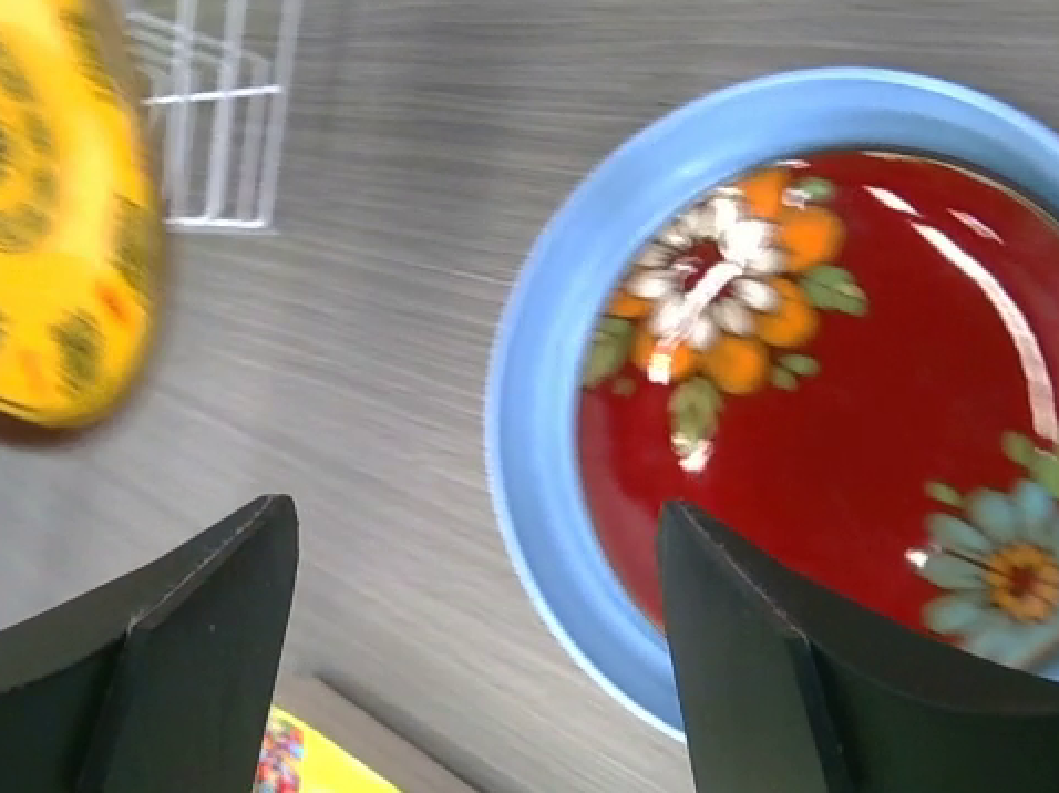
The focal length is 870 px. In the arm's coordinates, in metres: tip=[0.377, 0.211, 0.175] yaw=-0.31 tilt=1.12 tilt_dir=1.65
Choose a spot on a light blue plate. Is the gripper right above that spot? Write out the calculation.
Light blue plate: pixel (774, 118)
Where the gripper would land: (771, 512)
Offset right in the picture ≈ 0.010 m
Offset up in the picture ≈ 0.114 m
Picture right, in the arm's axes = (cos(yaw), sin(yaw)) = (cos(-0.31), sin(-0.31)) = (0.952, -0.305)
Picture up, in the arm's axes = (-sin(yaw), cos(yaw)) = (0.305, 0.952)
Move = offset right * picture right + offset up * picture up = 0.010 * (0.952, -0.305) + 0.114 * (0.305, 0.952) = (0.044, 0.105) m
Target = tip + move = (0.377, 0.211) + (0.044, 0.105) = (0.421, 0.316) m
Distance to move = sqrt(0.044^2 + 0.105^2) = 0.114 m
Lined up (within 0.02 m)? 0.114 >= 0.02, so no
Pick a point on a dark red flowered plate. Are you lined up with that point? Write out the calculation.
Dark red flowered plate: pixel (911, 373)
Where the gripper would land: (771, 512)
Offset right in the picture ≈ 0.042 m
Offset up in the picture ≈ 0.037 m
Picture right, in the arm's axes = (cos(yaw), sin(yaw)) = (cos(-0.31), sin(-0.31)) = (0.952, -0.305)
Picture up, in the arm's axes = (-sin(yaw), cos(yaw)) = (0.305, 0.952)
Move = offset right * picture right + offset up * picture up = 0.042 * (0.952, -0.305) + 0.037 * (0.305, 0.952) = (0.051, 0.022) m
Target = tip + move = (0.377, 0.211) + (0.051, 0.022) = (0.428, 0.233) m
Distance to move = sqrt(0.051^2 + 0.022^2) = 0.056 m
Lined up (within 0.02 m)? 0.056 >= 0.02, so no
